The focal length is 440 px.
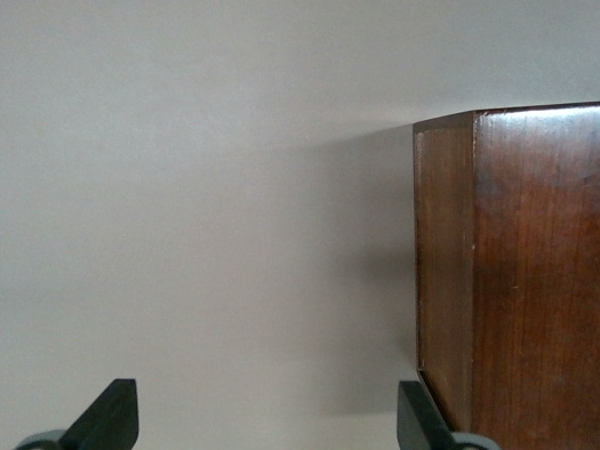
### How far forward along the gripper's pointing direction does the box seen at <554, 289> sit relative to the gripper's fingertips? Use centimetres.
22.0

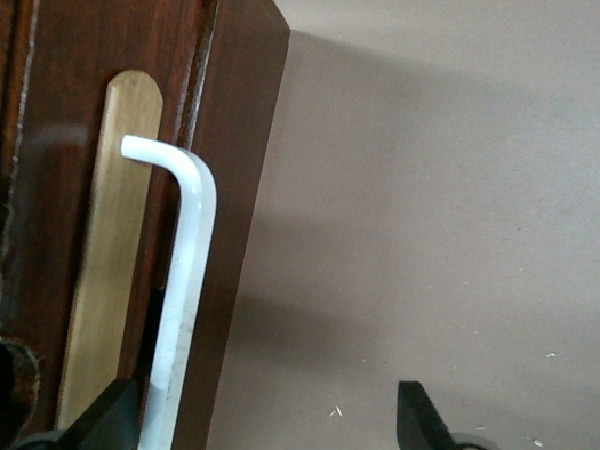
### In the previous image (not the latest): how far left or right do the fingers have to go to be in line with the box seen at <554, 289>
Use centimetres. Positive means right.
23.6

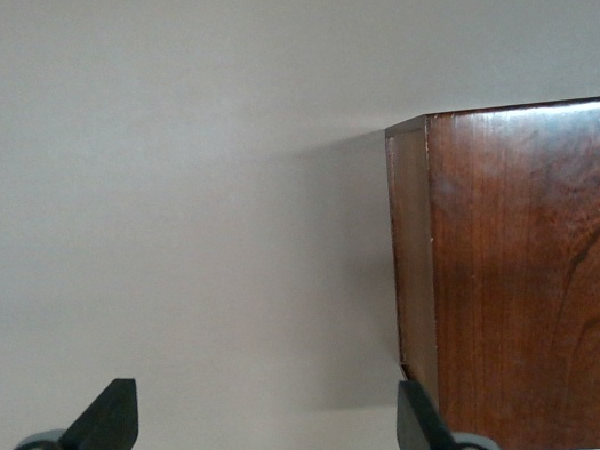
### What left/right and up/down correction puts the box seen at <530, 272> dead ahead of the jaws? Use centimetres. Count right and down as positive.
22.9, -0.7

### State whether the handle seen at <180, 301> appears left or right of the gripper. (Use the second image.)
left

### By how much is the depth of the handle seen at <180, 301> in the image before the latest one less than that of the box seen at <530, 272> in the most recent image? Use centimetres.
27.1

